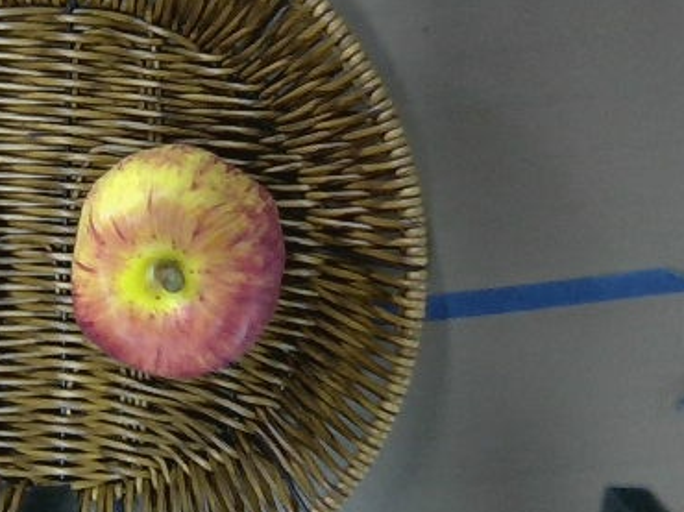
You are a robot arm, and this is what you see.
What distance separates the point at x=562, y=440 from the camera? 33.5 centimeters
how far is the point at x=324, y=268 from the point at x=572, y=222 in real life 9.2 centimeters
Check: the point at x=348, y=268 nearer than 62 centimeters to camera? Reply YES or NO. YES
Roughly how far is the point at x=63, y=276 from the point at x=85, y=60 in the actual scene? 7.9 centimeters
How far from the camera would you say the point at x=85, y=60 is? 29.6 centimeters
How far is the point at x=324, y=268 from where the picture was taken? 30.8 centimeters
